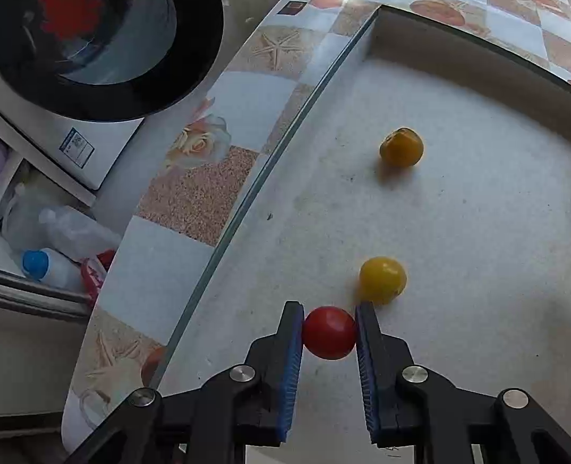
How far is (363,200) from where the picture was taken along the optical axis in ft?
0.573

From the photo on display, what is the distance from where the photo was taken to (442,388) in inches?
2.67

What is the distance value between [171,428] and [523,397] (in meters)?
0.087

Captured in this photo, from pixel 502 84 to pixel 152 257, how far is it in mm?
267

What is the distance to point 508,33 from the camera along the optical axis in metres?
0.214

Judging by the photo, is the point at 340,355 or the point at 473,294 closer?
the point at 340,355

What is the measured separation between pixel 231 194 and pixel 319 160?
0.055m

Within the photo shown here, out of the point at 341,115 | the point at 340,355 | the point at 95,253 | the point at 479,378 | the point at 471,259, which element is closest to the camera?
the point at 340,355

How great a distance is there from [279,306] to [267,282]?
0.014m

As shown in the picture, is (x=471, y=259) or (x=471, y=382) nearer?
(x=471, y=382)

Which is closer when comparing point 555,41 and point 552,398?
point 552,398

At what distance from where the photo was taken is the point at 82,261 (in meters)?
0.641

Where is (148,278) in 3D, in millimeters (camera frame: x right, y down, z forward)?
(-81, 27, 180)

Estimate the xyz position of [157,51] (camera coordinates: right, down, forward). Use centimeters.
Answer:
(-26.0, -34.4, 53.9)

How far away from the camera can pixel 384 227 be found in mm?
167

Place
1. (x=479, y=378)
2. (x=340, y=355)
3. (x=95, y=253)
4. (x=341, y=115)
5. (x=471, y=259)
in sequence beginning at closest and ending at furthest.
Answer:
(x=340, y=355) < (x=479, y=378) < (x=471, y=259) < (x=341, y=115) < (x=95, y=253)

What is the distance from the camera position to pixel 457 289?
0.492ft

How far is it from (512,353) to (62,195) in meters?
0.998

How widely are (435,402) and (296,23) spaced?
0.280m

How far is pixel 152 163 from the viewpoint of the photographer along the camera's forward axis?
0.865 metres

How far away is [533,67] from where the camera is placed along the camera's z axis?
0.160m

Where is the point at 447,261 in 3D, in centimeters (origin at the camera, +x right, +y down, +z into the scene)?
(8.3, 1.6, 15.6)

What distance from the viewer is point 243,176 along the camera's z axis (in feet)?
0.634
